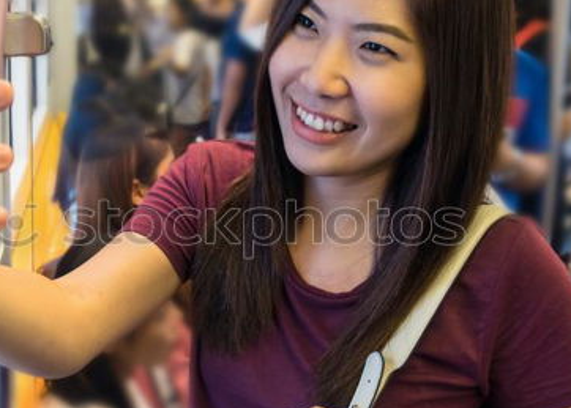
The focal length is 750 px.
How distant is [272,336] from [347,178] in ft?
0.50

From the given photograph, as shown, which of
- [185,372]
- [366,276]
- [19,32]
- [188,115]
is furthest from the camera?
[185,372]

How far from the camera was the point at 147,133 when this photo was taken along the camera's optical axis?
750 millimetres

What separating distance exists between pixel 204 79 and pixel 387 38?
0.33 meters

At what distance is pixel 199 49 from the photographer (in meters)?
0.93

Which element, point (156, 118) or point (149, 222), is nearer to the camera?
point (149, 222)

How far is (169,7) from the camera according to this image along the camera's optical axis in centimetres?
98

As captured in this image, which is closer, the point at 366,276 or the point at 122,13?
the point at 366,276

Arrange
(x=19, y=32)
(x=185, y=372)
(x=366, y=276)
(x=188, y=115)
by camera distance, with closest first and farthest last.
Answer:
(x=19, y=32) < (x=366, y=276) < (x=188, y=115) < (x=185, y=372)

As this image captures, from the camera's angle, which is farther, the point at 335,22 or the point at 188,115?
the point at 188,115

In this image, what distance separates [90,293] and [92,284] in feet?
0.03

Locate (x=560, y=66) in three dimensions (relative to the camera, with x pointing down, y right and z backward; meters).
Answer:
(-0.21, 0.41, -1.17)

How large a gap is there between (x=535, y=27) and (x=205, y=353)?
580mm

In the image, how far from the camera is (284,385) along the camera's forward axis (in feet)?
2.06

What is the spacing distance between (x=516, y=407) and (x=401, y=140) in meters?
0.23

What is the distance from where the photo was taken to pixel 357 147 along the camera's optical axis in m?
0.59

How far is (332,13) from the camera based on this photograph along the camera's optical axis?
0.57 meters

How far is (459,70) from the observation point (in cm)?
57

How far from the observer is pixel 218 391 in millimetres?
669

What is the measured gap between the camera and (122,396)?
126cm

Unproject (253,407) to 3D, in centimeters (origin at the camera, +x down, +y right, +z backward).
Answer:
(18, -3, -64)

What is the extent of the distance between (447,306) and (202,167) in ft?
0.82

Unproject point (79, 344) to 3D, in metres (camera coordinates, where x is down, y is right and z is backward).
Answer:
(0.11, -0.16, -0.57)
